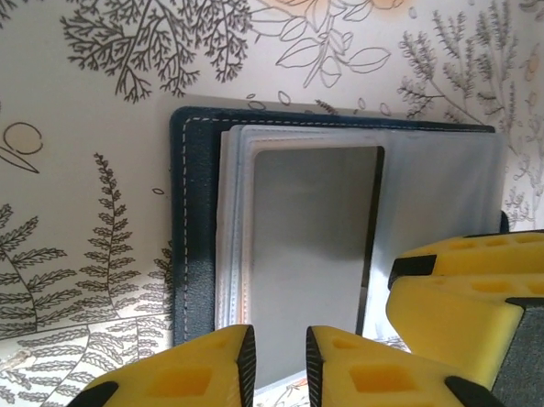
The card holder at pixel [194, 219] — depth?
10.5 cm
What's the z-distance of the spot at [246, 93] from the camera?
10.8 cm
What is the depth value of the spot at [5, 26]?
7.6 cm
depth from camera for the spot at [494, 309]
8.9 cm
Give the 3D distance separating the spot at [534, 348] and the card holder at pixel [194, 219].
9.5 cm
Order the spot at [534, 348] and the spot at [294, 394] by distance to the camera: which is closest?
The spot at [534, 348]
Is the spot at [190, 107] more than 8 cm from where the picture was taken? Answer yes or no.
Yes
